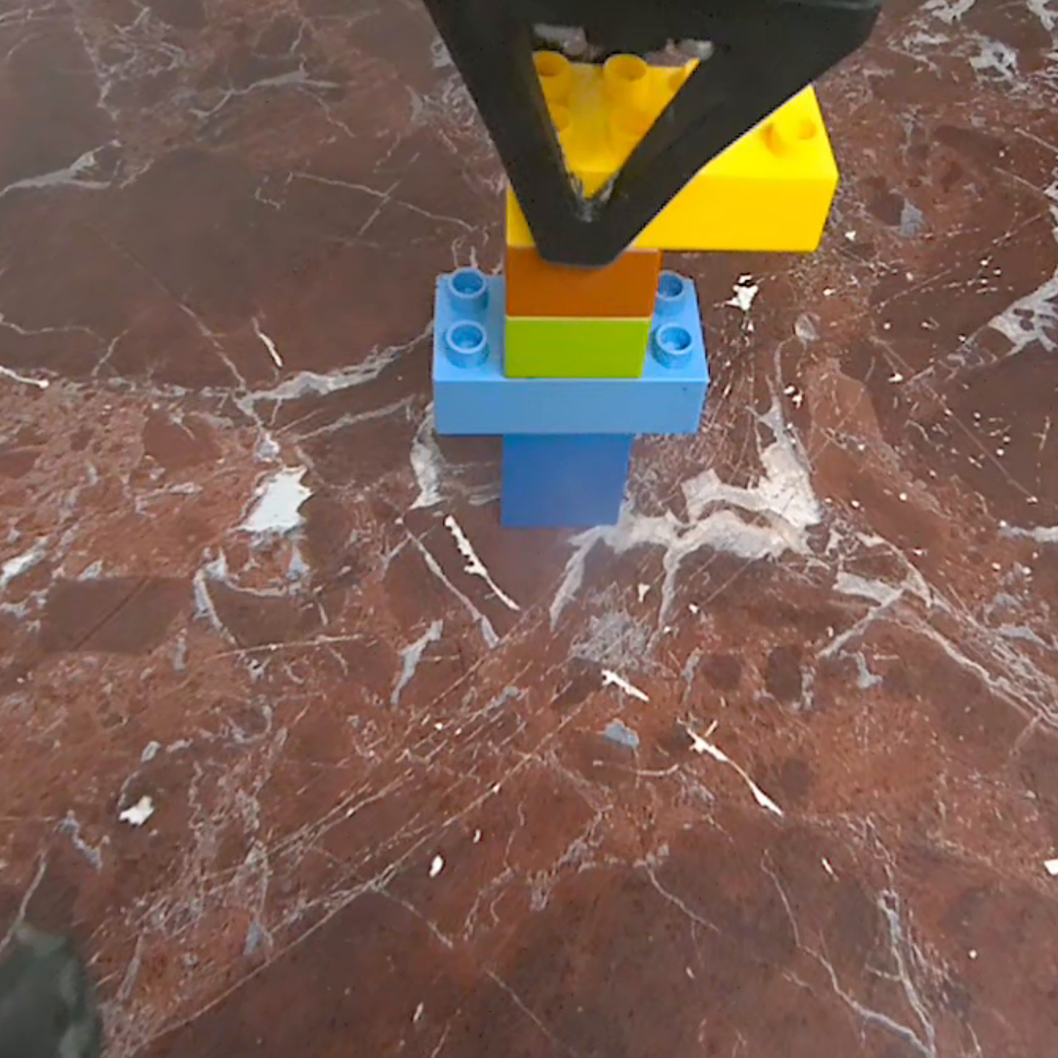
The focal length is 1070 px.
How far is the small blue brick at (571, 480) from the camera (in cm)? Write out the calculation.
Real size ≈ 3.2 cm
Endpoints: (502, 480), (625, 480)
Size in pixels = 625 − 502 = 123 px
Depth = focal length × real size ÷ size in pixels = 1070 × 3.2 ÷ 123 = 27.8 cm
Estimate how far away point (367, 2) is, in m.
0.433
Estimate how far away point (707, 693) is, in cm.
26.2
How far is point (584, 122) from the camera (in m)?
0.209
